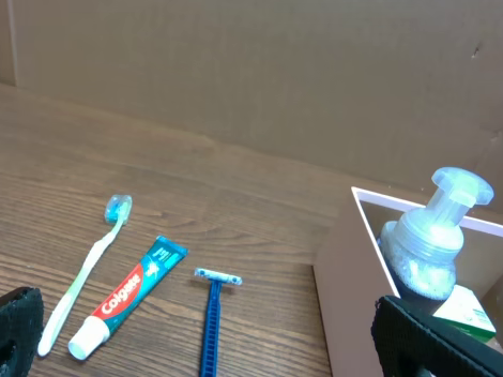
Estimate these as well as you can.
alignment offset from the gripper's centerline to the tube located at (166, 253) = left 0.038 m, down 0.136 m
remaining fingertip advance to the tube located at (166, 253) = 0.204 m
